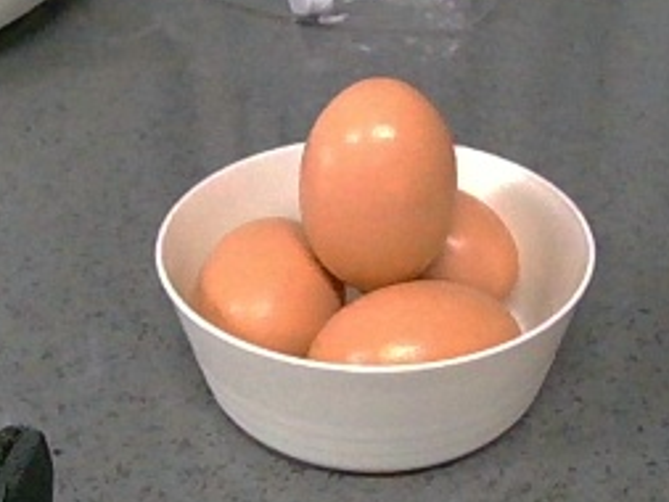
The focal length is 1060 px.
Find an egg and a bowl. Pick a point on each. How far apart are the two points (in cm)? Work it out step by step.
Egg: at (376, 186), depth ~ 26.4 cm
Bowl: at (323, 413), depth ~ 25.0 cm
Offset across the image ~ 5.6 cm
Depth offset = 26.4 - 25.0 = 1.4 cm
Distance = sqrt(offset across the image**2 + depth offset**2) = sqrt(5.6**2 + 1.4**2) = 5.8 cm
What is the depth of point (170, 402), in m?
0.29
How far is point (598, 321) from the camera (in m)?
0.33
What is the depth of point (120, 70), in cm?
50.5
